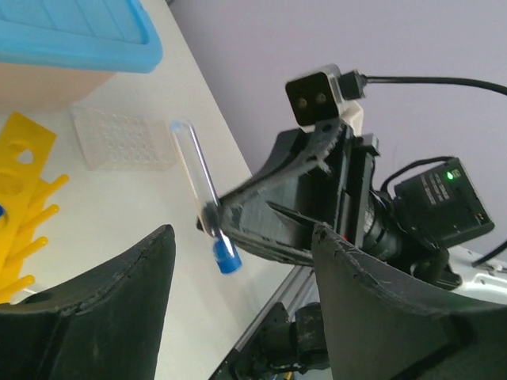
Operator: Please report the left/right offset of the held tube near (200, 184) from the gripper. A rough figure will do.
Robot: The horizontal offset in the image from the tool tip to the held tube near (200, 184) is 2 cm to the left.
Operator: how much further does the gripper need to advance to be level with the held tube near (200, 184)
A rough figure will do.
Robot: In the pointing direction, the distance still to close between the jaws and the held tube near (200, 184) is 3 cm.
